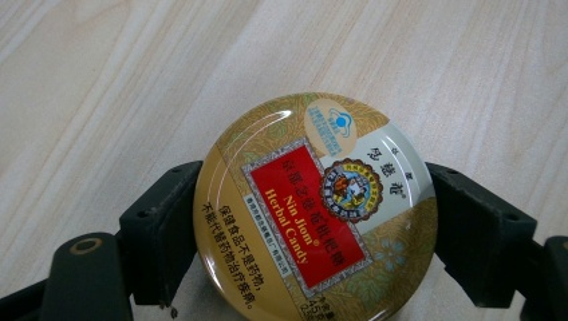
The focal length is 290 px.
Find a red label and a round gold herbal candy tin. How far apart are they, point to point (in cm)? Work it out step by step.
Red label: at (324, 249), depth ≈ 8.1 cm
Round gold herbal candy tin: at (316, 214), depth ≈ 8.3 cm
Offset across the image ≈ 1.0 cm
Depth offset = 8.3 − 8.1 = 0.2 cm
Total distance = √(offset across the image² + depth offset²) = √(1.0² + 0.2²) = 1.0 cm
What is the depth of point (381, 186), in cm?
7.6
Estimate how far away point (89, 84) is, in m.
0.115
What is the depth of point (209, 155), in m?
0.076
